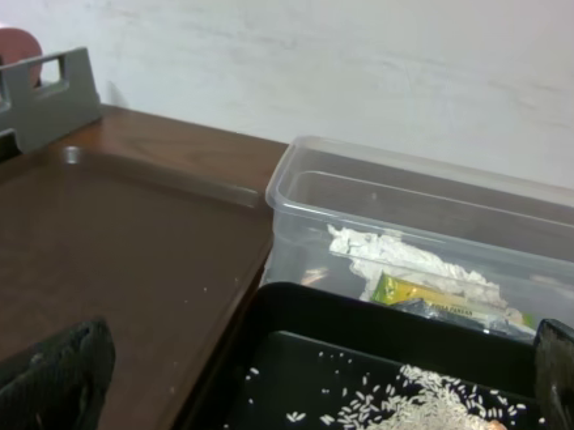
1. How much more must the gripper move forward for its fingers to be level with the black tray at <303, 323>? I need it in cm. A rough figure will do. Don't use digits.
seventeen centimetres
2. How far apart sideways are the gripper tips and the black tray at <303, 323>, and in what direction? I need it in cm. A rough figure will do. Don't use digits.
left by one centimetre
